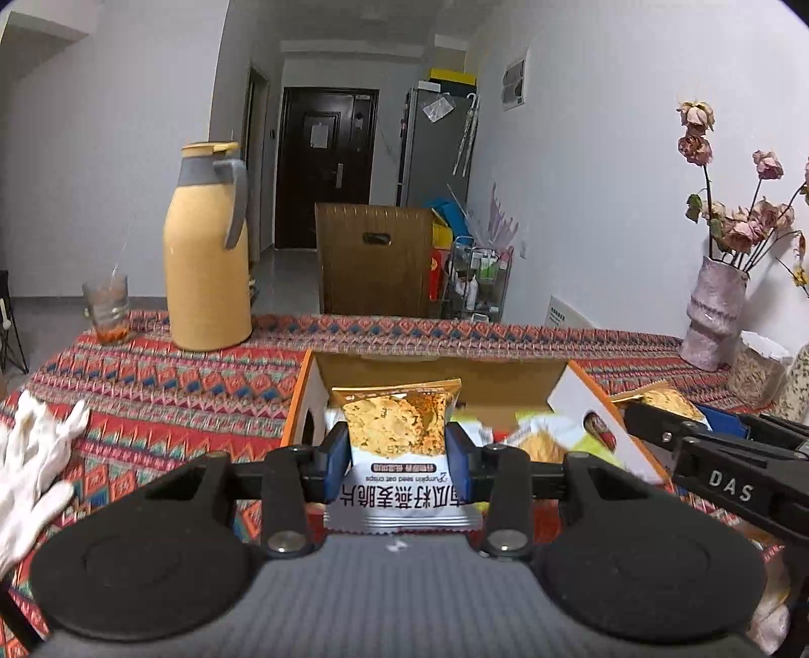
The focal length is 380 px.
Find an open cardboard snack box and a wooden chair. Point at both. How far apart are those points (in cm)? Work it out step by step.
Open cardboard snack box: at (582, 400), depth ≈ 41.1 cm
Wooden chair: at (374, 258), depth ≈ 118.5 cm
Difference across the image ≈ 44.0 cm
Depth difference = 118.5 − 41.1 = 77.4 cm
Distance = √(difference across the image² + depth difference²) = √(44.0² + 77.4²) = 89.0 cm
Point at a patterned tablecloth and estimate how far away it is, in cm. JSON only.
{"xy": [167, 400], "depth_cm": 40.3}
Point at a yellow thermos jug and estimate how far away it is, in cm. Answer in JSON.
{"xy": [208, 253], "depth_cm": 47.9}
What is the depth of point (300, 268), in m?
3.865
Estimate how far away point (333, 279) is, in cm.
115.6
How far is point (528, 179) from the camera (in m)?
1.868
